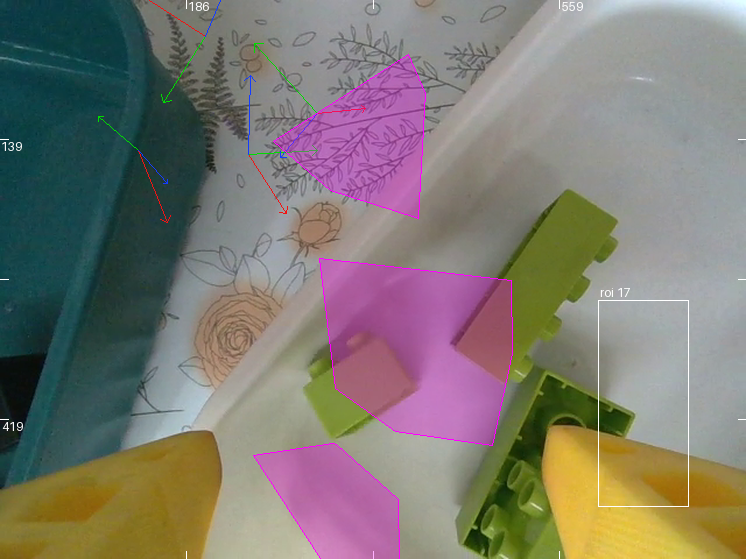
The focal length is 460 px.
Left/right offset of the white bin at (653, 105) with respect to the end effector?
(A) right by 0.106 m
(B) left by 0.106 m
A

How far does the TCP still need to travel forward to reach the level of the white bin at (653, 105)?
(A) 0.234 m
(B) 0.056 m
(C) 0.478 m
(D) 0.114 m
D

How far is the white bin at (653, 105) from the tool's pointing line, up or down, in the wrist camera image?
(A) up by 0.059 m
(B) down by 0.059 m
A

